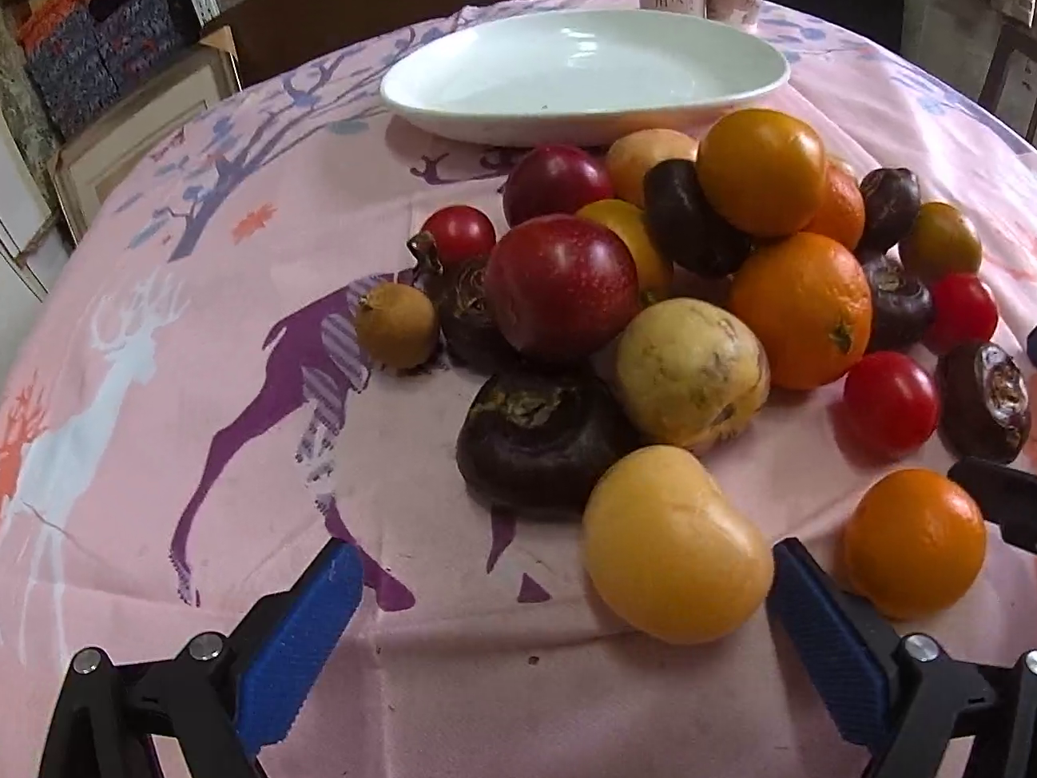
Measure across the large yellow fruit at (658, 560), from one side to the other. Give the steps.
Real size ≈ 3.1 cm
Edges: (607, 605), (728, 501)
Apparent size = √((728 − 607)² + (605 − 501)²) = 160 px
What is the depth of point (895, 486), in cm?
9.6
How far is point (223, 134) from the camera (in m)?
0.353
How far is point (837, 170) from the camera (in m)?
0.137
